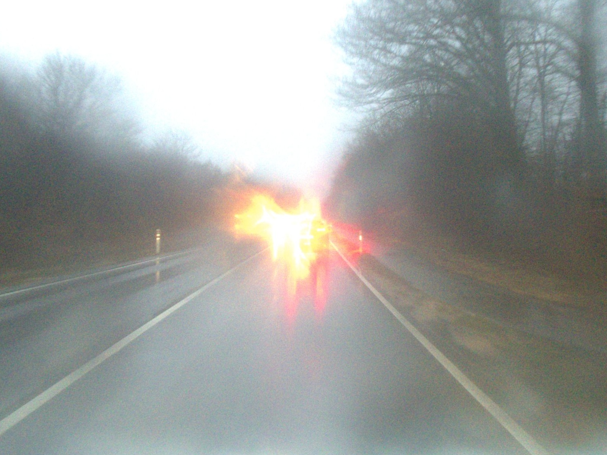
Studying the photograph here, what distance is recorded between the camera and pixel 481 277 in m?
17.7

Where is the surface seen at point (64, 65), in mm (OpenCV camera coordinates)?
(-13952, -9049, 38566)

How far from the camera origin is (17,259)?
83.0 feet

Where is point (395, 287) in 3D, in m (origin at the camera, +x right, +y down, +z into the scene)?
(2.18, 1.38, 15.76)

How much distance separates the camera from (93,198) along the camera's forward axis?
39.6m

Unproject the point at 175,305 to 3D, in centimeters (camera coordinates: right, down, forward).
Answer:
(-220, 127, 1134)

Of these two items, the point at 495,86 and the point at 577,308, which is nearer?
the point at 577,308

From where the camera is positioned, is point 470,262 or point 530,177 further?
point 530,177

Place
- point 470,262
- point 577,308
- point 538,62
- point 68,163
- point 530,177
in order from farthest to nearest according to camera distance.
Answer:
1. point 68,163
2. point 530,177
3. point 470,262
4. point 538,62
5. point 577,308

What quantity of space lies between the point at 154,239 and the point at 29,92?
12.8 m

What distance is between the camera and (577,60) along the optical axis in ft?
66.7

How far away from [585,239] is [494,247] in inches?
669

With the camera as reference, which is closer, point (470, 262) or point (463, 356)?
point (463, 356)

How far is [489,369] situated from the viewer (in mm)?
7055

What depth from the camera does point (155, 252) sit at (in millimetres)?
29989

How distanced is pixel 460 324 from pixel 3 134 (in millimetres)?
30576

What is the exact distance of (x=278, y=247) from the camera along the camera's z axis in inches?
971

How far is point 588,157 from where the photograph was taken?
789 inches

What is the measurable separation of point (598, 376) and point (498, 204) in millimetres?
24869

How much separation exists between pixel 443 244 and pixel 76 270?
2897cm

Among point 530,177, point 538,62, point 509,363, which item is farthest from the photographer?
point 530,177

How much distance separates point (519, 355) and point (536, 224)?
726 inches

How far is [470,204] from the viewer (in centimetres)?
3895
